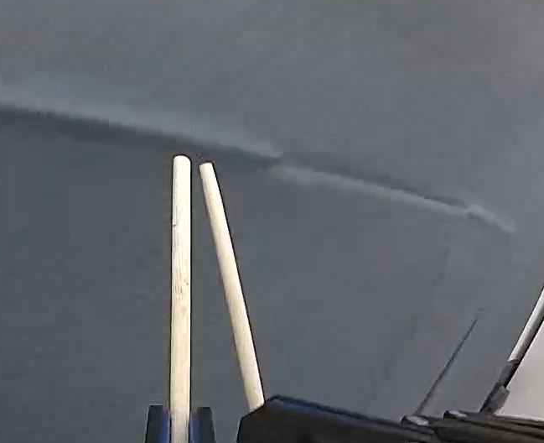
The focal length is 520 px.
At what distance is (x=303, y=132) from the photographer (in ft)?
0.792

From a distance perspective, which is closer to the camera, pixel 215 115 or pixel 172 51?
pixel 172 51

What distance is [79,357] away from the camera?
209mm

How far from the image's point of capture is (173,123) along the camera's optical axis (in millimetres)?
195

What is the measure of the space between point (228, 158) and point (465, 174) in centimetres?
21.6

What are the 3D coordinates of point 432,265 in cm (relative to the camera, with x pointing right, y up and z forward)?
(12.5, -3.0, 38.4)

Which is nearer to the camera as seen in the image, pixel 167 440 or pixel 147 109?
pixel 167 440

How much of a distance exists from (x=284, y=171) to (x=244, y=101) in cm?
4.4

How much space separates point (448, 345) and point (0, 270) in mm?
438

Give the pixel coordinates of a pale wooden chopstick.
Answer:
(181, 295)

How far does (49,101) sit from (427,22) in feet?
0.689

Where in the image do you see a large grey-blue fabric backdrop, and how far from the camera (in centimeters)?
(9, 85), 14.8 centimeters

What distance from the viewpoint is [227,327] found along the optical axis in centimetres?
26.2

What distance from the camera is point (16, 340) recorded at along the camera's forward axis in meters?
0.185

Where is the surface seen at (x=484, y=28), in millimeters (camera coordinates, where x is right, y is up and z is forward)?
(146, 131, 312)

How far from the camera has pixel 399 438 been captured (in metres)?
0.120

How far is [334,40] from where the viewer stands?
23.1 centimetres

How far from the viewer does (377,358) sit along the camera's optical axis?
394 millimetres

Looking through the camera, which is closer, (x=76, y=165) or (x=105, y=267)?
(x=76, y=165)
